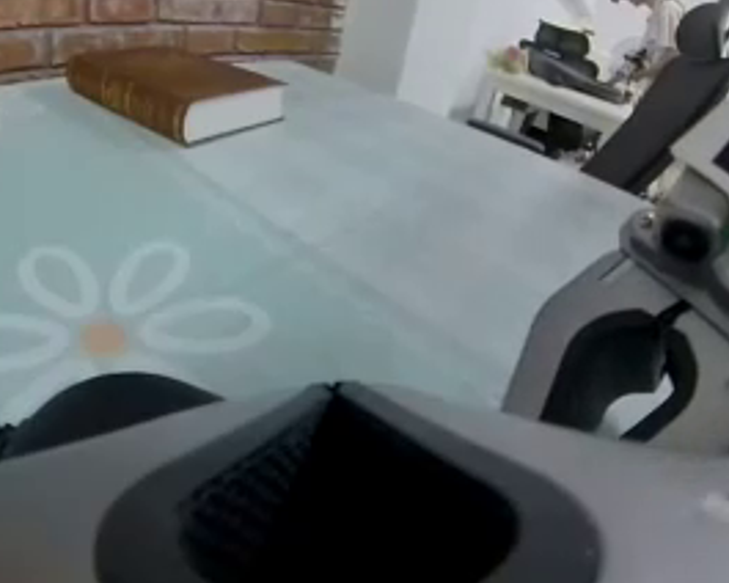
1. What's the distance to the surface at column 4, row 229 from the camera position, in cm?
20 cm
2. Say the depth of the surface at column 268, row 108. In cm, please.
41 cm
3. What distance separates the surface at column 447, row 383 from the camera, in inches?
8 in
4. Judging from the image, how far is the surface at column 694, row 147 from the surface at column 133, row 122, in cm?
43 cm
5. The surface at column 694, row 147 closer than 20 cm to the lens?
yes
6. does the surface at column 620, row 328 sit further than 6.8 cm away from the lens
yes
